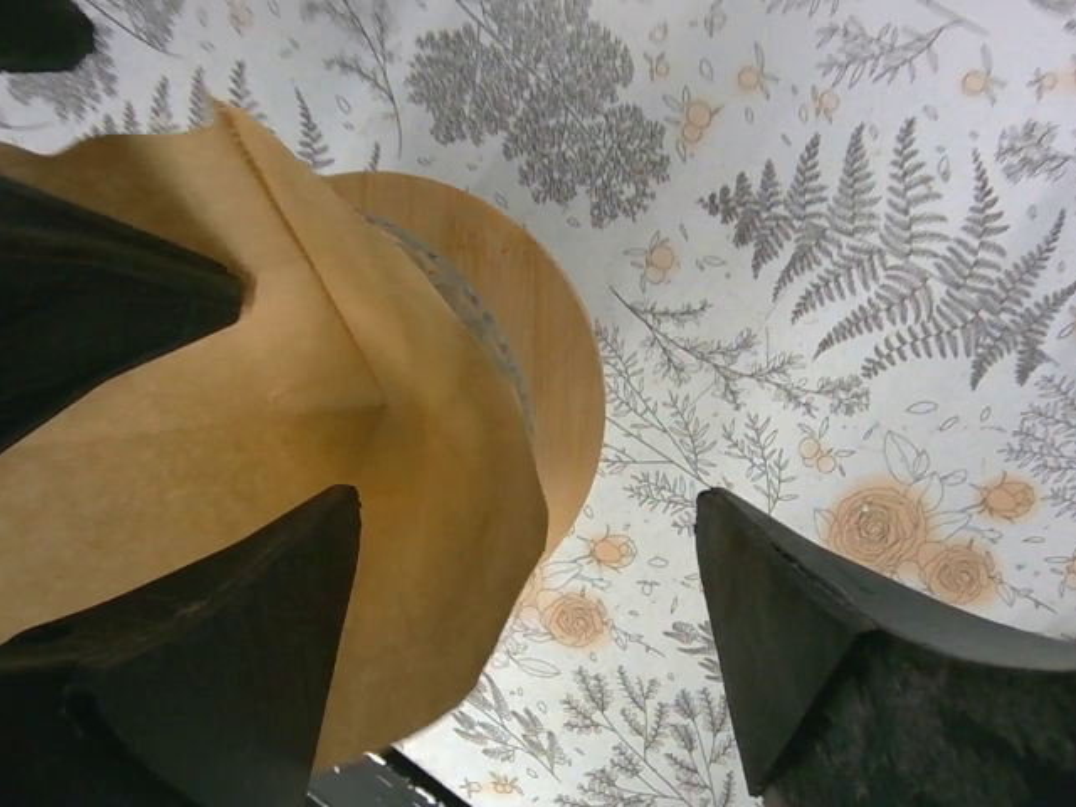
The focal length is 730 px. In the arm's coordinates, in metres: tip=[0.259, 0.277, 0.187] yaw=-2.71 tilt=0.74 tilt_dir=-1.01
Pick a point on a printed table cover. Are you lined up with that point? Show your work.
Printed table cover: at (876, 205)
Going straight down, the gripper lands at: (525, 501)
Offset right in the picture ~ 0.123 m
Offset up in the picture ~ 0.081 m
Picture right, in the arm's axes = (cos(yaw), sin(yaw)) = (cos(-2.71), sin(-2.71)) = (-0.908, -0.418)
Picture up, in the arm's axes = (-sin(yaw), cos(yaw)) = (0.418, -0.908)
Move = offset right * picture right + offset up * picture up = 0.123 * (-0.908, -0.418) + 0.081 * (0.418, -0.908) = (-0.078, -0.125) m
New position = tip + move = (0.259, 0.277) + (-0.078, -0.125) = (0.181, 0.152) m
Length of the move = sqrt((-0.078)**2 + (-0.125)**2) = 0.147 m
Lined up (within 0.02 m)? 0.147 >= 0.02, so no
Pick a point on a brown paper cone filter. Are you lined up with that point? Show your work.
Brown paper cone filter: at (347, 390)
Going straight down, the gripper lands at: (525, 501)
Offset right in the picture ~ -0.036 m
Offset up in the picture ~ 0.022 m
Picture right, in the arm's axes = (cos(yaw), sin(yaw)) = (cos(-2.71), sin(-2.71)) = (-0.908, -0.418)
Picture up, in the arm's axes = (-sin(yaw), cos(yaw)) = (0.418, -0.908)
Move = offset right * picture right + offset up * picture up = -0.036 * (-0.908, -0.418) + 0.022 * (0.418, -0.908) = (0.042, -0.005) m
New position = tip + move = (0.259, 0.277) + (0.042, -0.005) = (0.301, 0.272) m
Length of the move = sqrt(0.042**2 + (-0.005)**2) = 0.042 m
Lined up (within 0.02 m)? 0.042 >= 0.02, so no
